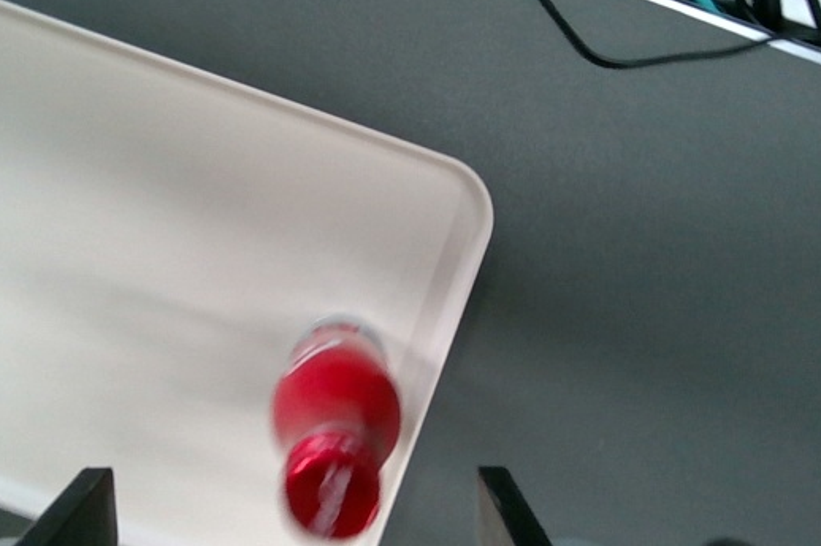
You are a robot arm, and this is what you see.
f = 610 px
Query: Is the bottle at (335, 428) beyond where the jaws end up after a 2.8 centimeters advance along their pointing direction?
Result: yes
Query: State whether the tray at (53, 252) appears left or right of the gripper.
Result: The answer is left.
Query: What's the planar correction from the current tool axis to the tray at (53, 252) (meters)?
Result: You'd move 0.146 meters left and 0.038 meters up.
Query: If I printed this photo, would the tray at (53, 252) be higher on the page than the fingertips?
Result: Yes.
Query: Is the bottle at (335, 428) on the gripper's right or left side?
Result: The answer is right.
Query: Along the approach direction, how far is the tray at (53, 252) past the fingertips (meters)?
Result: Around 0.194 meters forward.
